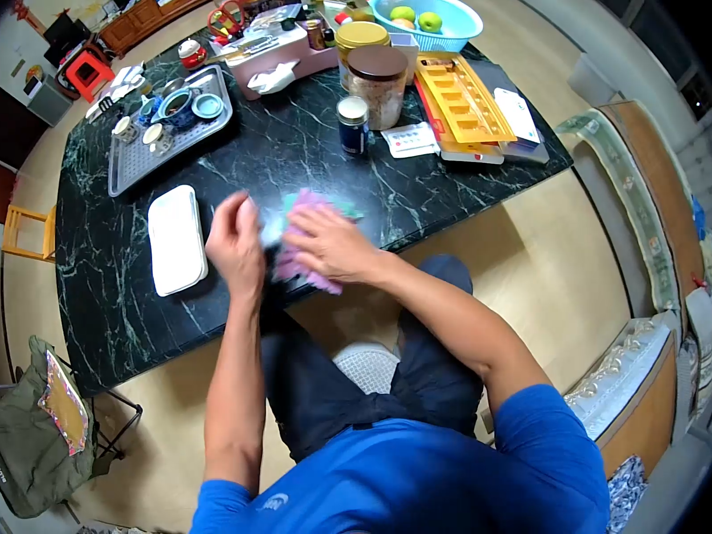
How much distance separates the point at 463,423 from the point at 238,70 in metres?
0.826

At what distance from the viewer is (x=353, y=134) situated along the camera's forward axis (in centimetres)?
42.6

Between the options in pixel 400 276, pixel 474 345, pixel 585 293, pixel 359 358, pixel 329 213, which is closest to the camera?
pixel 474 345

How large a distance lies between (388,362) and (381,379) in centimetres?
4.3

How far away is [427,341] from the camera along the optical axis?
1.628 feet

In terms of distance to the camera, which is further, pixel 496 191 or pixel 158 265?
pixel 496 191

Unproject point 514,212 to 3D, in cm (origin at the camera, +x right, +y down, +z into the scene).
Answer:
(66.8, -23.0, 100.0)

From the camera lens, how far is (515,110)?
1.440 ft

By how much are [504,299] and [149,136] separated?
1248 millimetres

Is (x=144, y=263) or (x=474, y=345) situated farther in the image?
(x=144, y=263)

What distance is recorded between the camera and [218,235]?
312 millimetres

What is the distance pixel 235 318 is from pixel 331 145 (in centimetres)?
34.8

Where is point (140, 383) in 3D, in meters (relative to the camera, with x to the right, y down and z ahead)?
(-0.924, 0.505, 0.835)

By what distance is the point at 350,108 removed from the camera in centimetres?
37.4

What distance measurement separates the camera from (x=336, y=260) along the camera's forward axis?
38.8cm

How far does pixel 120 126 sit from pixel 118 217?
9.40 inches

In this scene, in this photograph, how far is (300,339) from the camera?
1.885 ft

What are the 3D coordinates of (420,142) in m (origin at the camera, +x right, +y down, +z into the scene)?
(0.125, -0.234, 0.471)

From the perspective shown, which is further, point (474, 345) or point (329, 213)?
point (329, 213)

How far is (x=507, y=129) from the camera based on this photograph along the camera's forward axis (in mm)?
415

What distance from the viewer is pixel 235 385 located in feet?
1.019

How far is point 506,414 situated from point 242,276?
0.349m

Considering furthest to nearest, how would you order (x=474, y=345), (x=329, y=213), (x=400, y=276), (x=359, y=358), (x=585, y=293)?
(x=585, y=293)
(x=359, y=358)
(x=329, y=213)
(x=400, y=276)
(x=474, y=345)
